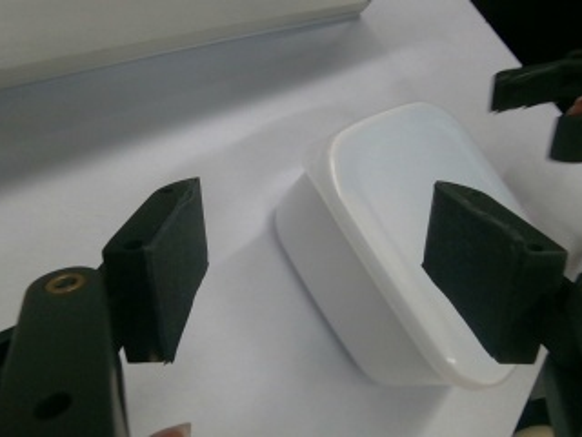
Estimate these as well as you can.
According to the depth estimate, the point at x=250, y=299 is 0.185 m from the camera.
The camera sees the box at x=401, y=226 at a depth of 0.160 m.
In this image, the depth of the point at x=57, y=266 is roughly 0.152 m.
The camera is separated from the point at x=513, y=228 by 0.083 m.
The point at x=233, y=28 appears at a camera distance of 0.238 m.
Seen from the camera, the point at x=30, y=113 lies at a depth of 0.170 m.
